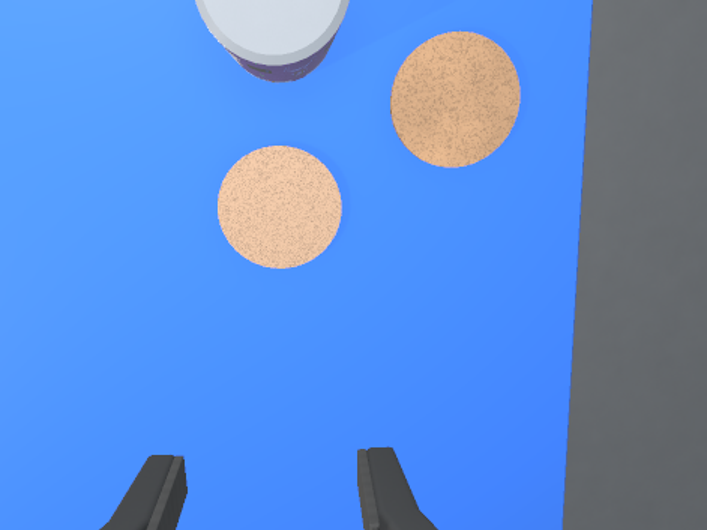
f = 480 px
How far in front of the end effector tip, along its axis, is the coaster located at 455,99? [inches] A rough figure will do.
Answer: 10 inches
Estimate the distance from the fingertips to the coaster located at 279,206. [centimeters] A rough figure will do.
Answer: 26 centimeters
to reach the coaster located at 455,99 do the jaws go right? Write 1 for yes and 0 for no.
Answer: 1
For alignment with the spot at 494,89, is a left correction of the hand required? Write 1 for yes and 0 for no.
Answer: 0
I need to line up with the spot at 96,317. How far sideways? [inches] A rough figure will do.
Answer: left 6 inches
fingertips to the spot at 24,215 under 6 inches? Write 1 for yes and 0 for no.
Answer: 0
